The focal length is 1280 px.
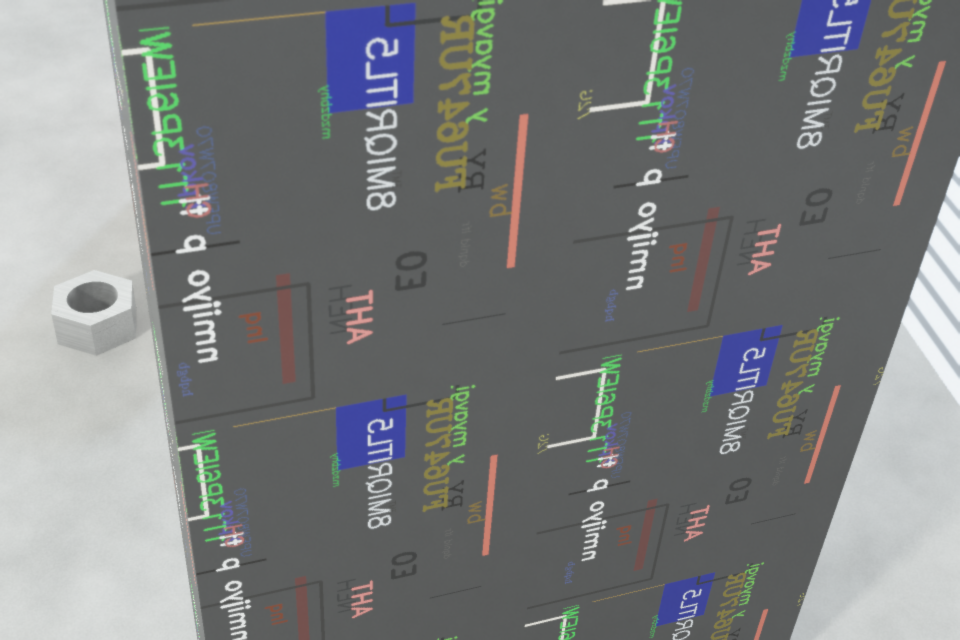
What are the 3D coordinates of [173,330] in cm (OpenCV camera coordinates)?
(-6.2, 0.2, 26.0)

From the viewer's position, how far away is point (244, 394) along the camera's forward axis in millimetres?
277

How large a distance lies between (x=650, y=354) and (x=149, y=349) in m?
0.293

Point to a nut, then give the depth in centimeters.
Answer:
(91,300), 55.2 centimeters

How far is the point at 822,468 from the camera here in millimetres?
365

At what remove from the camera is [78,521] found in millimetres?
468

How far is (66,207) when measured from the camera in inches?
24.17

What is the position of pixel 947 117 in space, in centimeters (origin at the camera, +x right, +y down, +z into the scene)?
(10.6, -4.6, 29.1)

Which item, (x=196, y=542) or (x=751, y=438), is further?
(x=751, y=438)

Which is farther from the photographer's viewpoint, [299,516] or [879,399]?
[879,399]

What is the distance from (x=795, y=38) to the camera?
26.2 centimetres

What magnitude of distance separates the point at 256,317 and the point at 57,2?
22.82 inches

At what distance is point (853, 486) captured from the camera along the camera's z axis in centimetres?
50.2

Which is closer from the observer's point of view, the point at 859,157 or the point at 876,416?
the point at 859,157

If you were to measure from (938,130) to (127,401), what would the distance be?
1.121ft

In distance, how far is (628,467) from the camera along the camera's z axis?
336 mm

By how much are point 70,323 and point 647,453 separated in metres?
0.289

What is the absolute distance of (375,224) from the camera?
0.259 m
